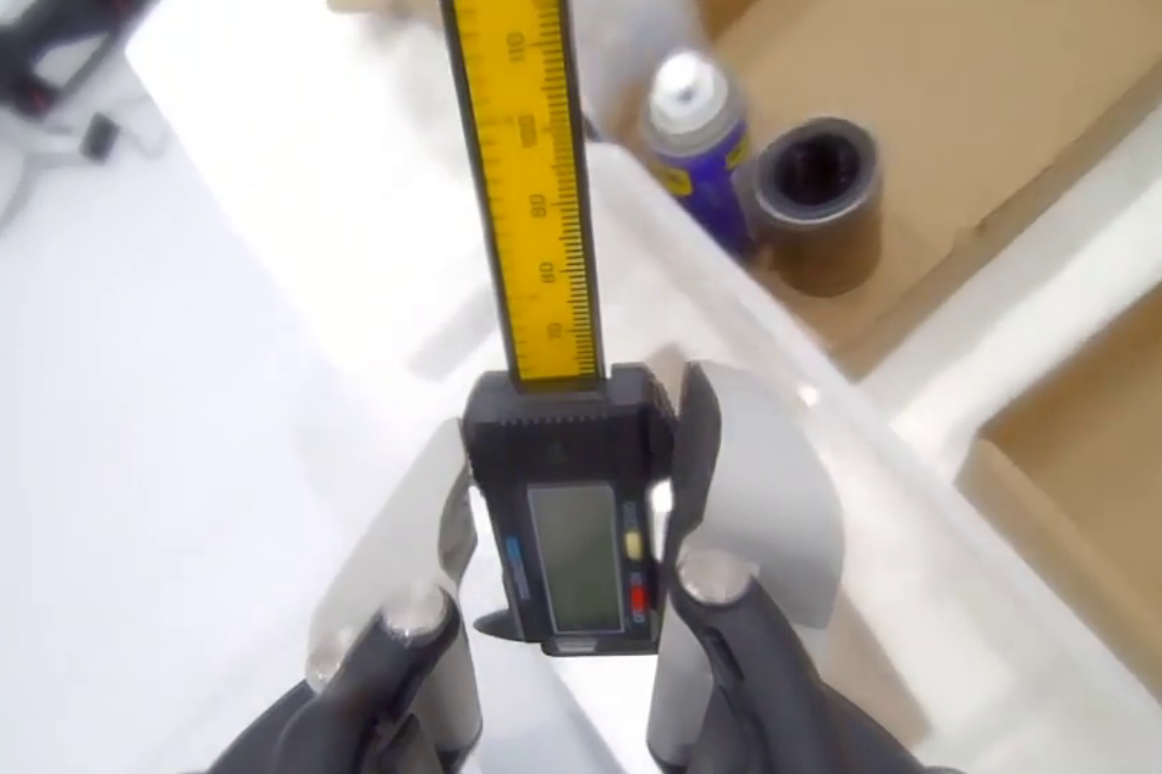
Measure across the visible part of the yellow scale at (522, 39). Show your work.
True size: about 1.5 cm
Edges: (450, 50), (570, 33)
Size in pixels = sqrt((570 - 450)^2 + (50 - 33)^2) = 121 px
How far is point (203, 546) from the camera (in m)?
1.473
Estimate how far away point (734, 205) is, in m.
0.305
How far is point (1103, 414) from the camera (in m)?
0.280
